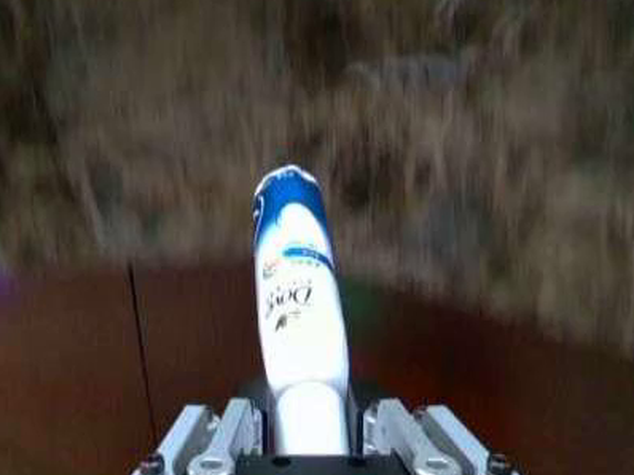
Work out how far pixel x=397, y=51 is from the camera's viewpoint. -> 29.6 centimetres.
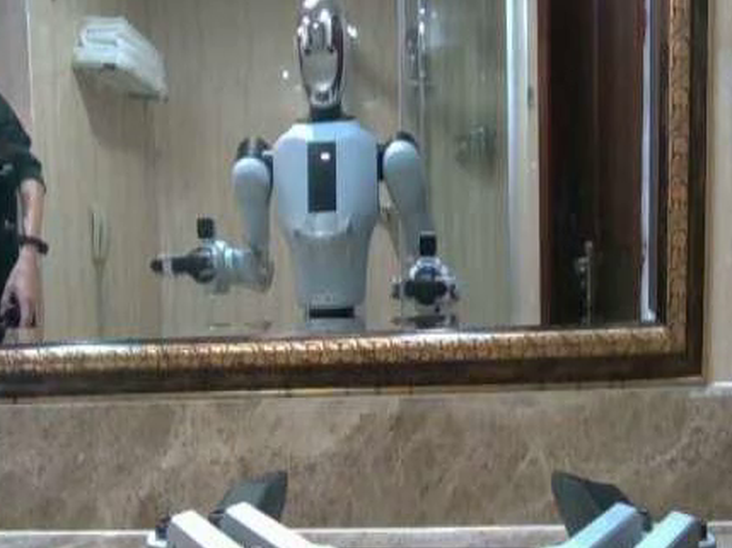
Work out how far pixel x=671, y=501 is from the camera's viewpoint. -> 61.0 centimetres.
